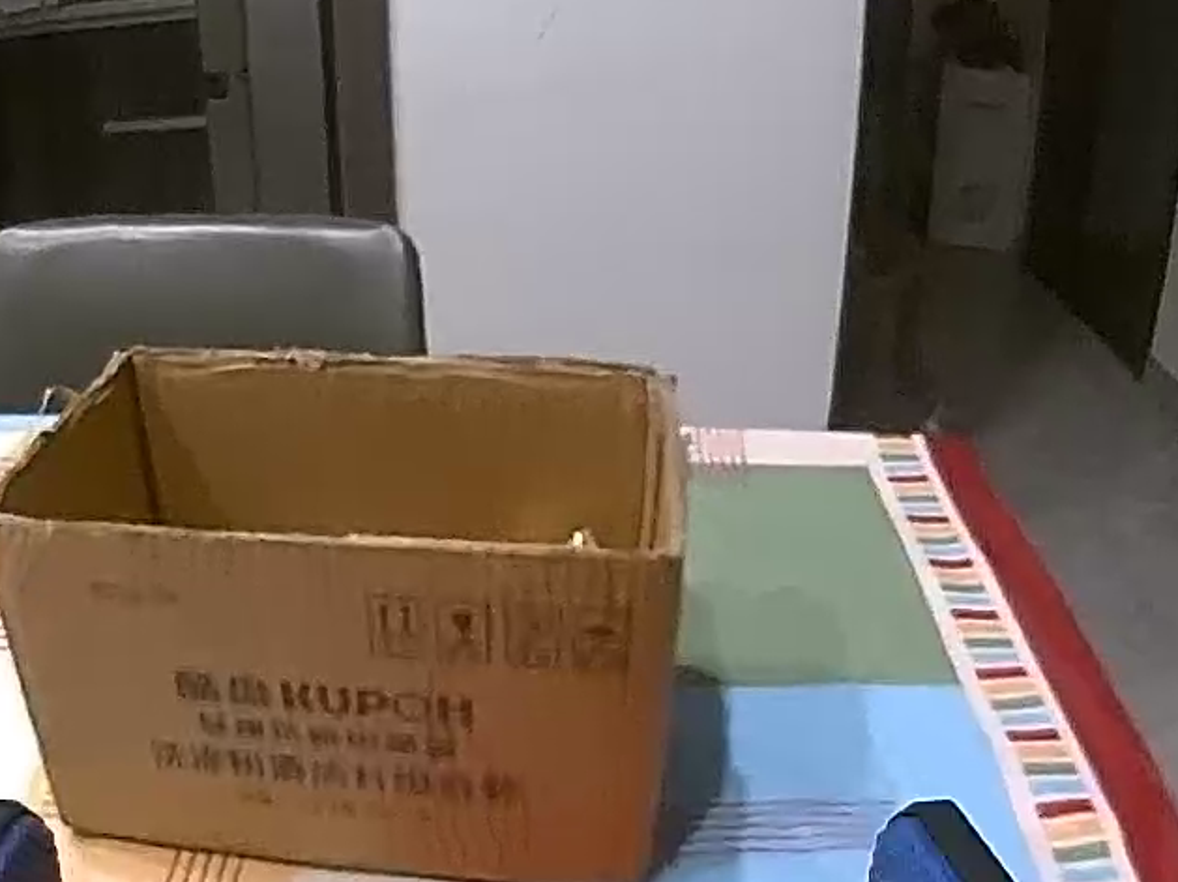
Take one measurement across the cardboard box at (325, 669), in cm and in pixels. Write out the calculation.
Actual span ≈ 20.3 cm
Edges: (316, 862), (342, 357)
Span in the image = sqrt((342 - 316)^2 + (862 - 357)^2) = 506 px
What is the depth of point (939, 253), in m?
3.305
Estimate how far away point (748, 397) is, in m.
1.556
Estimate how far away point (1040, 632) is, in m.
0.532
